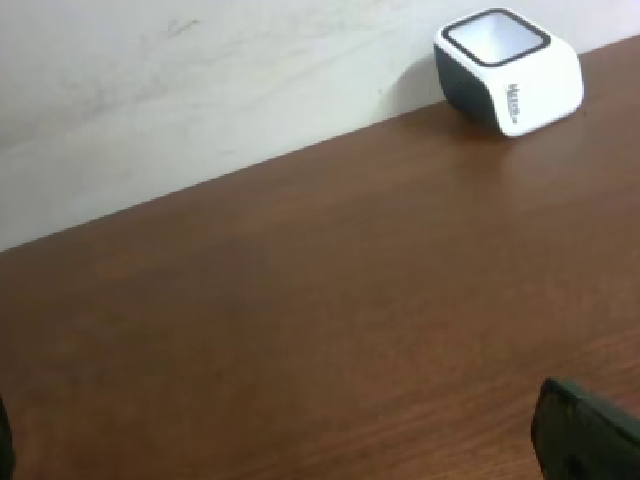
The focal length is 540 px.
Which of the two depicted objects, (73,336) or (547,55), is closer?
(73,336)

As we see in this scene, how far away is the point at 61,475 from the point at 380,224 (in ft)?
0.96

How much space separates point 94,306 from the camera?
1.533ft

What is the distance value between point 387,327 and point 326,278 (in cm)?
7.6

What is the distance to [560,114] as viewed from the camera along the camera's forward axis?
0.51 meters

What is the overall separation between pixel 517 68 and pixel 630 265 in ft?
0.74

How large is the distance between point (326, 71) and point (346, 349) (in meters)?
0.36

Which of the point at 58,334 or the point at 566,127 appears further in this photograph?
the point at 566,127

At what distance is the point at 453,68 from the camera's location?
0.53 m

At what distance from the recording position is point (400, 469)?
0.27m

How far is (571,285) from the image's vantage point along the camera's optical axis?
1.107ft

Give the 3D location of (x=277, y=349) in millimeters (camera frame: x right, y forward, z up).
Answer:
(-29, 359, -73)

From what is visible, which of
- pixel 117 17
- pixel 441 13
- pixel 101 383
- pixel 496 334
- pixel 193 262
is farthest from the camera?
pixel 441 13

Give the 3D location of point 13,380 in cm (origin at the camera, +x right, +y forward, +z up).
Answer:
(-24.3, 40.7, -11.2)

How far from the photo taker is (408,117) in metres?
0.62

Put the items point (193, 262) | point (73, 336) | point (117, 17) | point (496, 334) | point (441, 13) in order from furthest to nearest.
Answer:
point (441, 13)
point (117, 17)
point (193, 262)
point (73, 336)
point (496, 334)

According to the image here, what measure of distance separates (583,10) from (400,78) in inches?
8.25

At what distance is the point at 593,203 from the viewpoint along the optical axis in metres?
0.40

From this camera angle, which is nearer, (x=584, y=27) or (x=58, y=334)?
(x=58, y=334)

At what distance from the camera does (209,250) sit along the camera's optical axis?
493mm

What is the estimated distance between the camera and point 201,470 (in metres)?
0.29

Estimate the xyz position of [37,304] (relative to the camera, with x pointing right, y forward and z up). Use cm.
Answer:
(-27.6, 50.1, -6.4)

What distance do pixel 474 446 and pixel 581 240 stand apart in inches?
6.76
